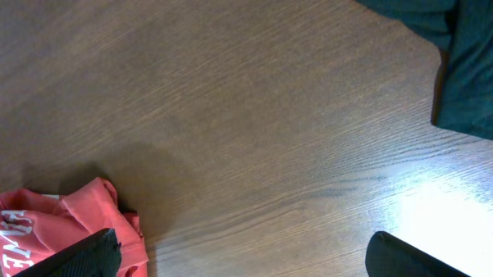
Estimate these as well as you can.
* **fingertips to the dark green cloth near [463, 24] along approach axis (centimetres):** 19.7
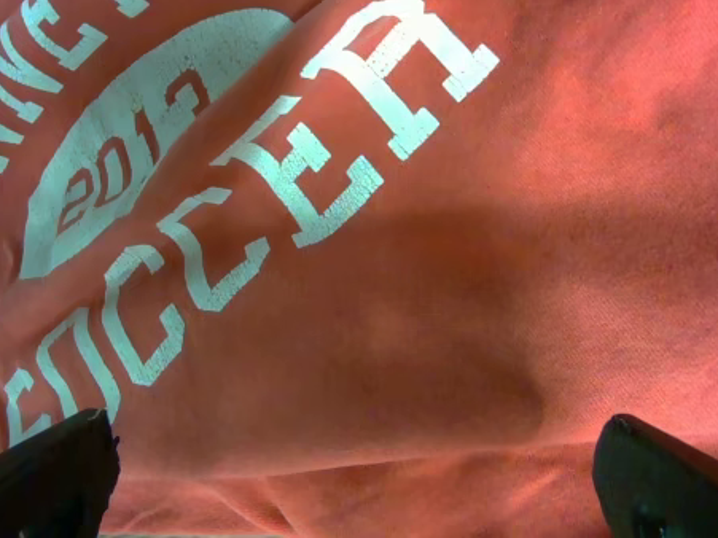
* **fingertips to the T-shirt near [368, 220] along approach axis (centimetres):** 6.8
